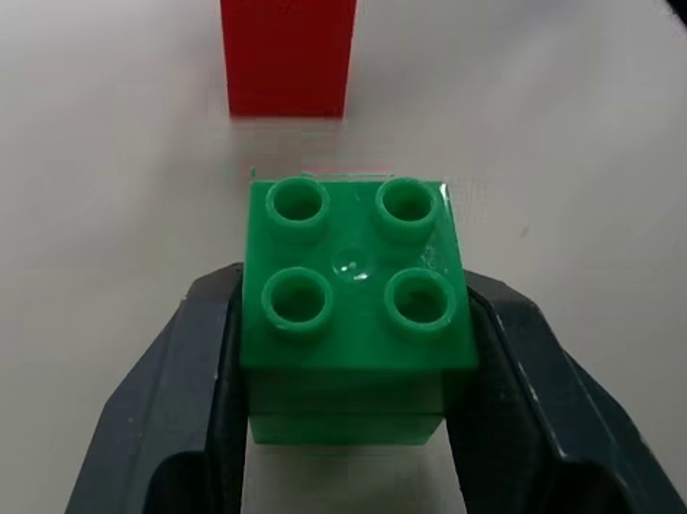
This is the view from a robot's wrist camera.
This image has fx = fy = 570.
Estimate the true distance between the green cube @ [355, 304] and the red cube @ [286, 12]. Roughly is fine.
roughly 9cm
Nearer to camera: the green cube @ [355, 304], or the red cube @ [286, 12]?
the green cube
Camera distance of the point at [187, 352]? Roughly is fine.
roughly 7cm
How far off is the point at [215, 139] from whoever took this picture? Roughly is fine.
roughly 16cm
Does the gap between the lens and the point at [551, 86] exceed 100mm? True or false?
true
